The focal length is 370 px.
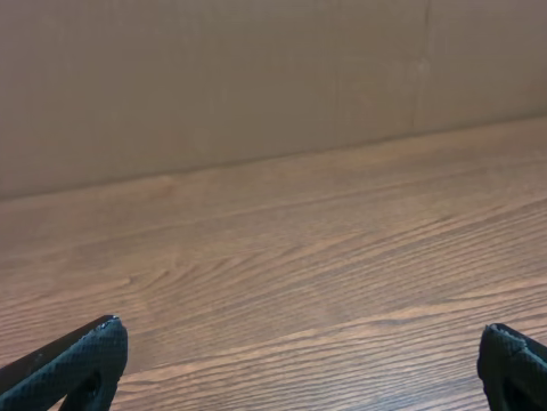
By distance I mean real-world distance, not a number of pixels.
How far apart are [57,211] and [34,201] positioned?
2.64 inches

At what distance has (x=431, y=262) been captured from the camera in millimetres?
366

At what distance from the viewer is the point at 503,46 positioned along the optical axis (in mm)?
593

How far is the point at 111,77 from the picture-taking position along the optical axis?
52.9 cm

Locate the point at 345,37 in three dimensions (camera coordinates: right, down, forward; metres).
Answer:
(0.109, -0.252, 0.546)

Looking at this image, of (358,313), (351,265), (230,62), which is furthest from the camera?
(230,62)

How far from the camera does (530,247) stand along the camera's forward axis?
365 millimetres

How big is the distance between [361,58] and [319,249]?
0.332 meters

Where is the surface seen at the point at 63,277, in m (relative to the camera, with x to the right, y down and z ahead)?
(-0.225, 0.078, 0.417)

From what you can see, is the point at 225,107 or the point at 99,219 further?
the point at 225,107

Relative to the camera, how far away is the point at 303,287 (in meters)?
0.358

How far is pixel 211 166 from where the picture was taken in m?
0.629

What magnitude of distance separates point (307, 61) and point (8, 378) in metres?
0.558

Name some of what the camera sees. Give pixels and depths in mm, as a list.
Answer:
- brown cardboard wall (225, 79): 554 mm

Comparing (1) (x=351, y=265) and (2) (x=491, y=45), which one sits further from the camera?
(2) (x=491, y=45)

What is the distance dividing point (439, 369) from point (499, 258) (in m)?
0.156

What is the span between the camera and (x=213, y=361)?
0.299 m

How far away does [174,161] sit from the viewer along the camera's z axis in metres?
0.615
